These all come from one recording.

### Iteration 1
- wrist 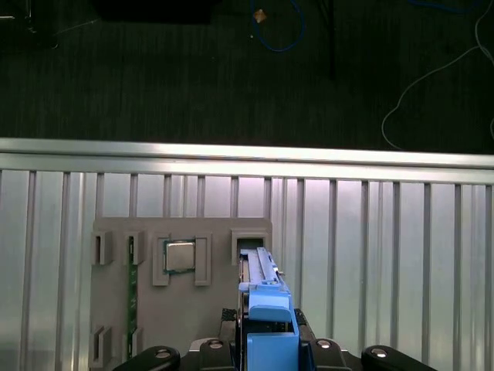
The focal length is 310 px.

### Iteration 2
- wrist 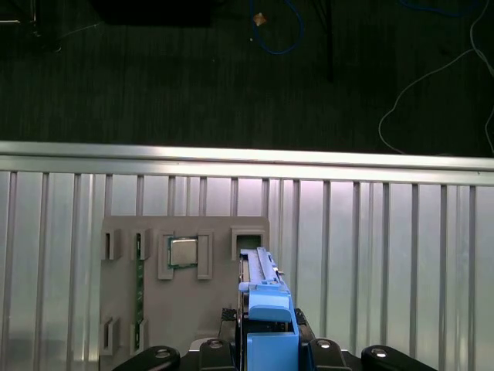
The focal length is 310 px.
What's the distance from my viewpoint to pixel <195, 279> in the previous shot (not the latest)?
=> 341 mm
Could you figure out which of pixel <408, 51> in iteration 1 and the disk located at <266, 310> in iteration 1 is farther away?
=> pixel <408, 51> in iteration 1
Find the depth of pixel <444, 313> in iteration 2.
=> 398 mm
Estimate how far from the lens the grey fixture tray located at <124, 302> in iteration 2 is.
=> 371 mm
